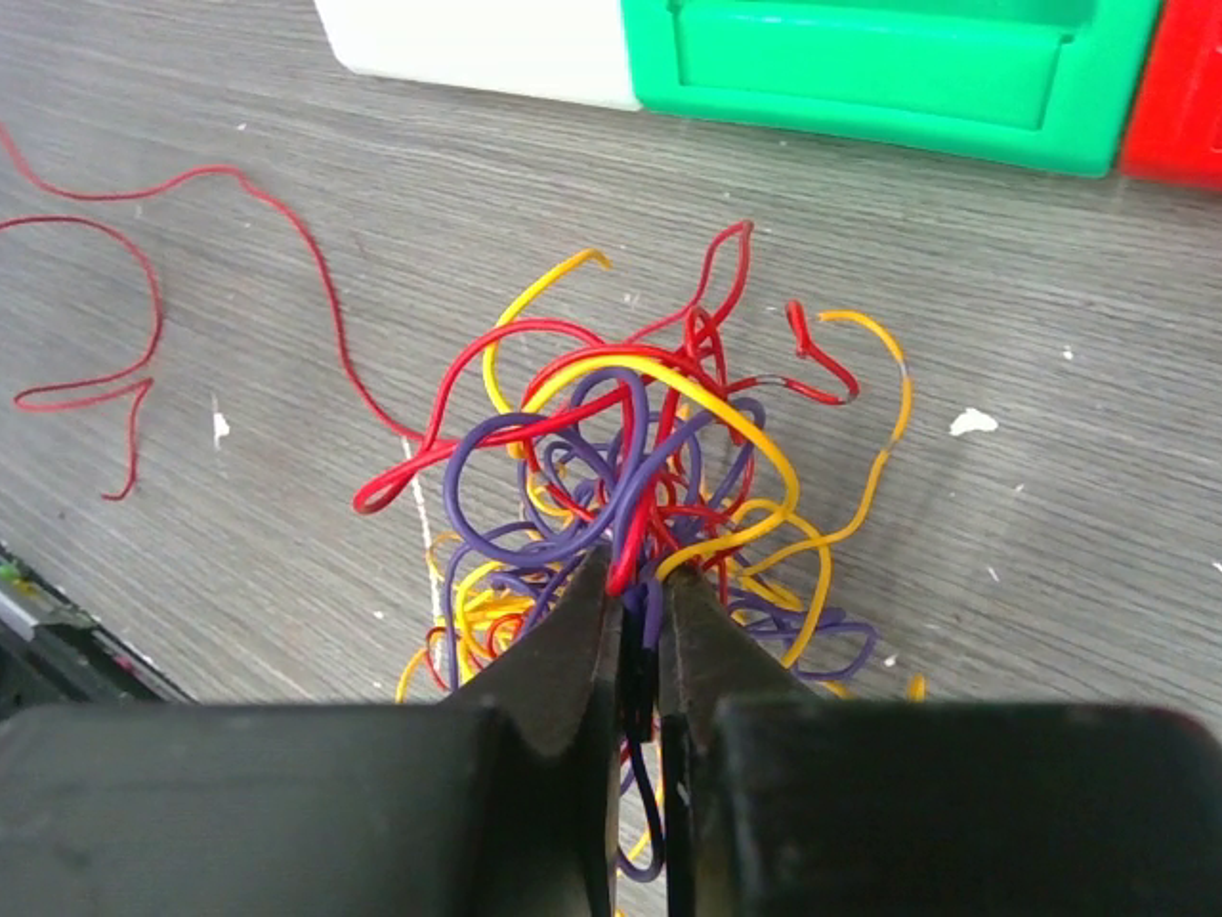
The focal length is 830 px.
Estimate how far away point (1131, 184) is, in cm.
19.7
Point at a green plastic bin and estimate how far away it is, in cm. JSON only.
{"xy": [972, 77], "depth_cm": 17.6}
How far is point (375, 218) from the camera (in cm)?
30.5
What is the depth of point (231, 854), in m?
0.030
